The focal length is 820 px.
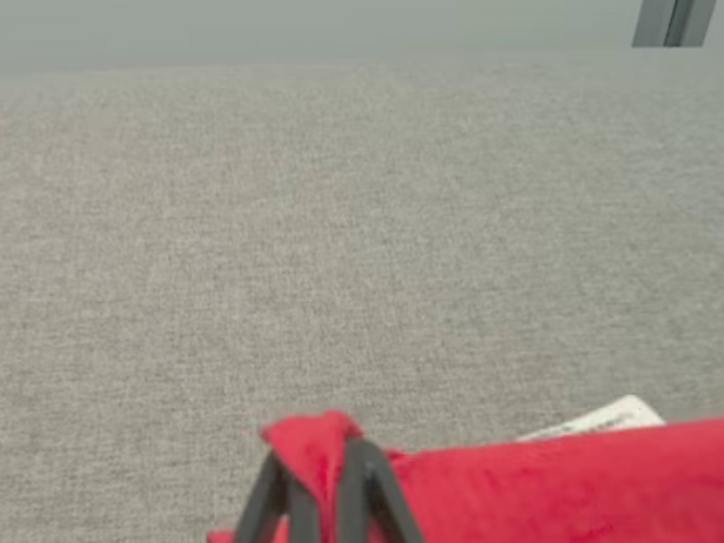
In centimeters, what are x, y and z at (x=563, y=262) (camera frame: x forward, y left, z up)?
(23.8, -5.8, 0.2)

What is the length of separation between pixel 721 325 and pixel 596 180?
3.09 inches

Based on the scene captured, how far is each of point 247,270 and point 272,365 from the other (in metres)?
0.042

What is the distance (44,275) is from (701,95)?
0.863ft

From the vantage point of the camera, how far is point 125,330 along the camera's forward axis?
215mm

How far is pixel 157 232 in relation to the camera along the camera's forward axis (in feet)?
0.835

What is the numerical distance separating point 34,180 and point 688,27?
607 mm

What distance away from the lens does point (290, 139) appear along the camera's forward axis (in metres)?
0.310

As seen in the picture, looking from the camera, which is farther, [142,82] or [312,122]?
[142,82]

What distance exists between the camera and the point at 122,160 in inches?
11.74

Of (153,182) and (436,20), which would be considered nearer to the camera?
(153,182)

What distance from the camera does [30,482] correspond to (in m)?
0.174

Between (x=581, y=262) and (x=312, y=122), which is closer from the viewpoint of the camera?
(x=581, y=262)

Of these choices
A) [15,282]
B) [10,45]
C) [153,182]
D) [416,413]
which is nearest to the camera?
[416,413]

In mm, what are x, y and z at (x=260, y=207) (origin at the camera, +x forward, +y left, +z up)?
(266, 32, 20)

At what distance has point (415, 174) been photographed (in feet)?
0.932

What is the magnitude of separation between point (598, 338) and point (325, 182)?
11.0 centimetres

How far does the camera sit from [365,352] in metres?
0.207

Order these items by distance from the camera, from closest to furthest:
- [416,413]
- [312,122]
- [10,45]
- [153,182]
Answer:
[416,413] → [153,182] → [312,122] → [10,45]

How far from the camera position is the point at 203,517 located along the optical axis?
0.166 m

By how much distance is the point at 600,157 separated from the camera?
0.294m

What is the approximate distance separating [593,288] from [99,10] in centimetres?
53.5

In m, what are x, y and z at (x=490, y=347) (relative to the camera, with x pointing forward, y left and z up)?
(0.209, -0.033, -0.020)
